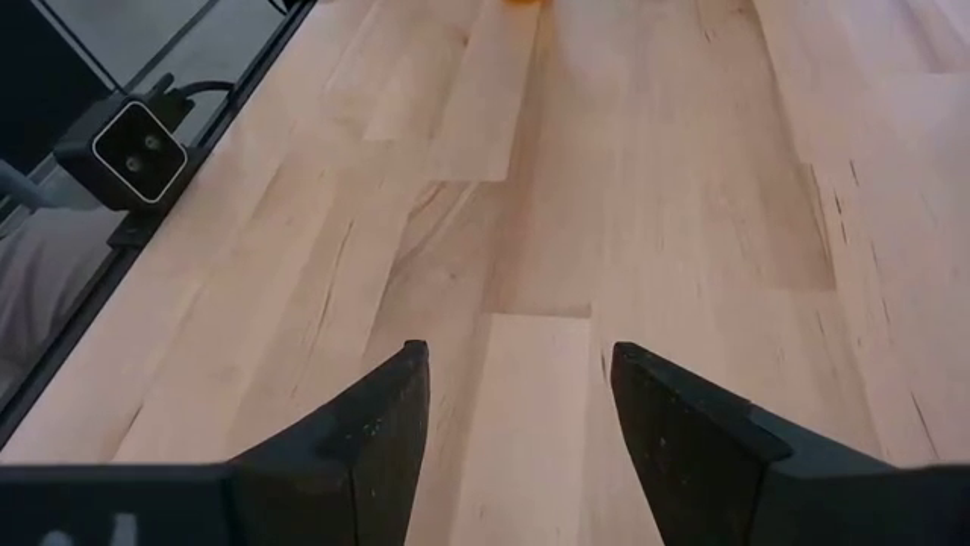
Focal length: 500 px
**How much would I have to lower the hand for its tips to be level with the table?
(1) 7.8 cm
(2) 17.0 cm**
1

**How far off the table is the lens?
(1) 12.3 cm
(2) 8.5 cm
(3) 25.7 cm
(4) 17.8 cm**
4

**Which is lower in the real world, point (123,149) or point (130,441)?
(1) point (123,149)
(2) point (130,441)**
2

